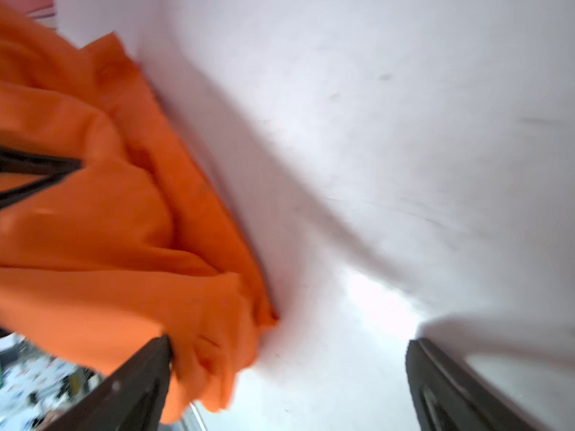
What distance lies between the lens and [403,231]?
9.3 cm

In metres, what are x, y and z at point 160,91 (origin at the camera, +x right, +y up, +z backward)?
(-0.115, 0.105, -0.225)

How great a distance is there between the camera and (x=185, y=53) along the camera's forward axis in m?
0.184

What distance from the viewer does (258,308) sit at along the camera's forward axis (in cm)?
14.8

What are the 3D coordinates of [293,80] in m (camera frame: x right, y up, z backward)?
(0.003, 0.061, -0.117)

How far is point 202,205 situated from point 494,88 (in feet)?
0.521

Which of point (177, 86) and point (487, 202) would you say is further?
point (177, 86)

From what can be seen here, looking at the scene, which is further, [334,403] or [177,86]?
[177,86]

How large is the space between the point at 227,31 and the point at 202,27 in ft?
0.100

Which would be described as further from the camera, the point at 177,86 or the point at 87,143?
the point at 177,86

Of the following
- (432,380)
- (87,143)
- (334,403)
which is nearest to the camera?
(432,380)

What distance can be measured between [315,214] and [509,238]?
7.4 centimetres

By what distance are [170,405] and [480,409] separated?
0.366 ft

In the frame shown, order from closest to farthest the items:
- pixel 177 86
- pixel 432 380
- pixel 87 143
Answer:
pixel 432 380, pixel 87 143, pixel 177 86

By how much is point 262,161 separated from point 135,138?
4.57 inches

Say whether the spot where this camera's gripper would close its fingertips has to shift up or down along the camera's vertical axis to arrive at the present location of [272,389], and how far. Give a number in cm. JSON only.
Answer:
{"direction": "down", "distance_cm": 6.6}

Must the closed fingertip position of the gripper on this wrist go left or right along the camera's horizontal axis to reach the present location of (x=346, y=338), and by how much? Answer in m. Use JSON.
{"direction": "right", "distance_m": 0.025}

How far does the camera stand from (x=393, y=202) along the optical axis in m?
0.093

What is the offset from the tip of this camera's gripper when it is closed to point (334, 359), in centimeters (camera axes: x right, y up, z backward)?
(2.1, -2.1, -3.3)

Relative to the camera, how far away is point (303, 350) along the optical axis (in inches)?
5.68

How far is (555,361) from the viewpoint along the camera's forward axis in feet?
0.220

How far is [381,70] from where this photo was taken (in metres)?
0.089

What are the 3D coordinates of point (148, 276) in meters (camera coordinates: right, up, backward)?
(-0.065, -0.027, -0.117)

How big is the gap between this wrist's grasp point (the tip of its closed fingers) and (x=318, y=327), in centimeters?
4.0

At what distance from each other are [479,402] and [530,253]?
42mm

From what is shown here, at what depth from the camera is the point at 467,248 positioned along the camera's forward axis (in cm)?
7.8

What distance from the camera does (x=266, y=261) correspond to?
156mm
